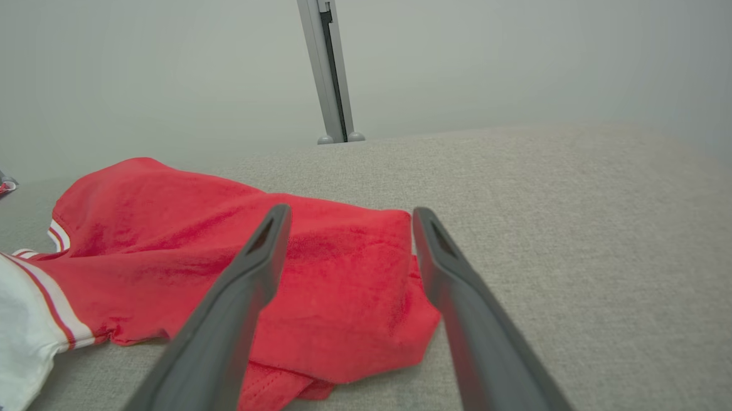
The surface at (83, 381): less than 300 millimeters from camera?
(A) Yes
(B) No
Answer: A
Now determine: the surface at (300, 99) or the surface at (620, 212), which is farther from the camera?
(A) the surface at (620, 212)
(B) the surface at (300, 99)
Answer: B
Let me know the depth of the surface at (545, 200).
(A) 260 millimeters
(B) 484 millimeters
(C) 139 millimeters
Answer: A
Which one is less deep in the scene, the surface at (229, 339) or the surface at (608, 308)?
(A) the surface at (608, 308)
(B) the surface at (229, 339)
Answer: B
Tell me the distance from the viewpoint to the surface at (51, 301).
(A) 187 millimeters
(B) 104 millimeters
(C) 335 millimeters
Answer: A
